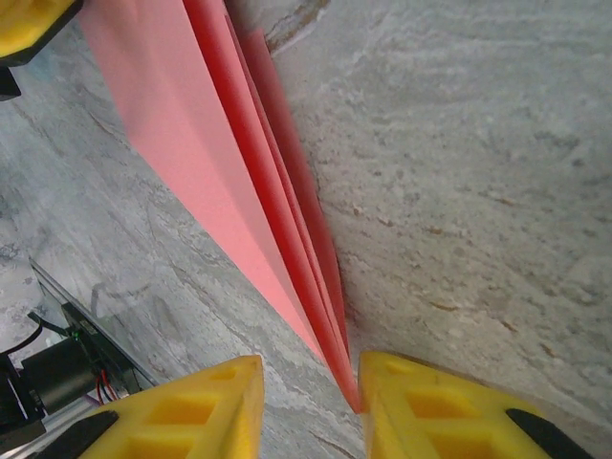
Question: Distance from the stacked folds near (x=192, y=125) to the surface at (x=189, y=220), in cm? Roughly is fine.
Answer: 4

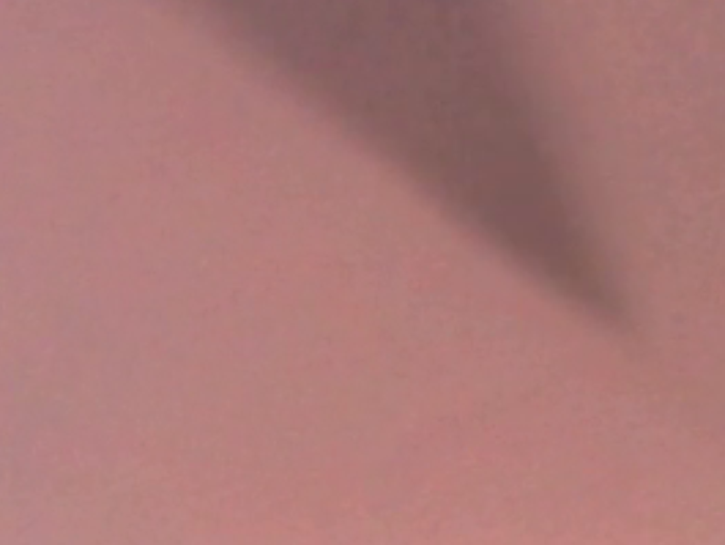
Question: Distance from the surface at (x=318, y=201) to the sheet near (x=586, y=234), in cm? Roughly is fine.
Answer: 3

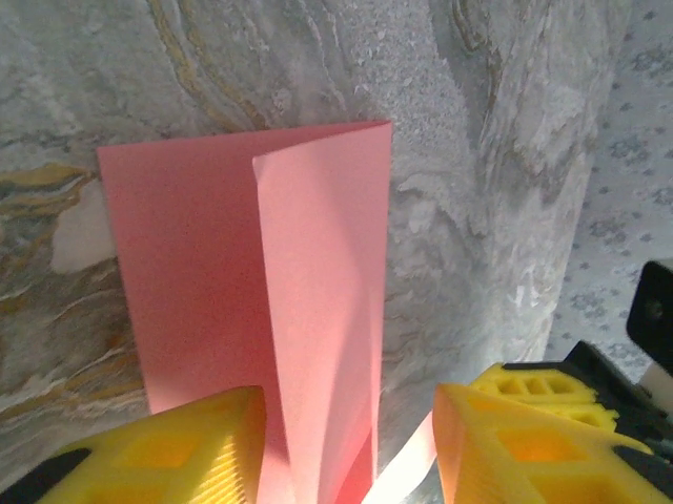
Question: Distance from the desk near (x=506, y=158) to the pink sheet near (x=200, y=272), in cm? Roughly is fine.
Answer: 23

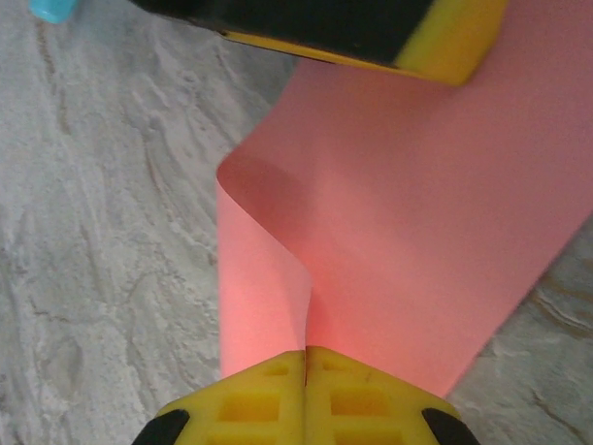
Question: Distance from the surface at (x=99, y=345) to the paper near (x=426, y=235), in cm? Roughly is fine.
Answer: 15

